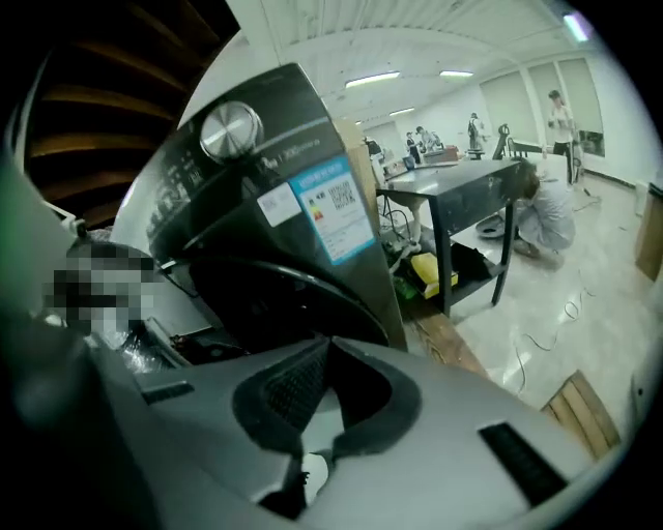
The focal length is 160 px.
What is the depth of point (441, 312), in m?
0.628
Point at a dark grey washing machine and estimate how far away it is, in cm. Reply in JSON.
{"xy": [247, 205], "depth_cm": 15.1}
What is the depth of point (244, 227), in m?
0.159
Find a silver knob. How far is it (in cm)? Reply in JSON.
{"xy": [231, 131], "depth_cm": 10.8}
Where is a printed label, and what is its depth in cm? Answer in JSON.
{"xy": [325, 190], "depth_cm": 15.8}
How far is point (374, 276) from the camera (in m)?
0.214
